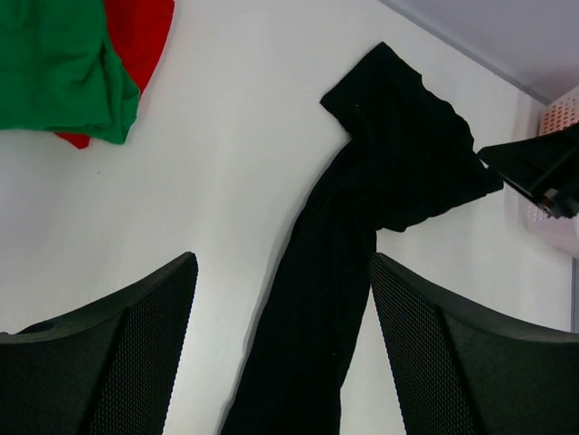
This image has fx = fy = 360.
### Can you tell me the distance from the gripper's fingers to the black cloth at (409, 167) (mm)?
442 millimeters

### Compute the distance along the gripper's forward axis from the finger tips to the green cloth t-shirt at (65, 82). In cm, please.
22.0 centimeters

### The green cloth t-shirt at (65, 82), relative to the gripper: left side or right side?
left

